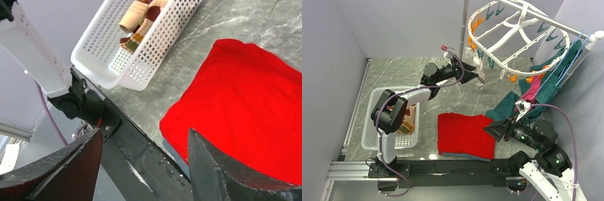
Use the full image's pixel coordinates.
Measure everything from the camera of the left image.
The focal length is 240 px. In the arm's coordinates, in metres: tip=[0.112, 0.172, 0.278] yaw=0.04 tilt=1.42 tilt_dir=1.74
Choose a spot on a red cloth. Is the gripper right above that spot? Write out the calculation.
Red cloth: at (258, 112)
Where the gripper would land: (271, 190)
Error right in the picture ~ 0.014 m, after correcting for the viewing angle (in raw pixels, the point is left of the landing spot)
Error up in the picture ~ 0.102 m
Picture right, in the arm's axes = (cos(yaw), sin(yaw)) = (cos(0.04), sin(0.04)) = (0.999, 0.040)
Picture up, in the arm's axes = (-sin(yaw), cos(yaw)) = (-0.040, 0.999)
Move = error right * picture right + error up * picture up = 0.014 * (0.999, 0.040) + 0.102 * (-0.040, 0.999) = (0.010, 0.102) m
Target = tip + move = (0.112, 0.172) + (0.010, 0.102) = (0.122, 0.274) m
Length of the move = sqrt(0.010**2 + 0.102**2) = 0.102 m
Lined up (within 0.02 m)? 0.102 >= 0.02, so no
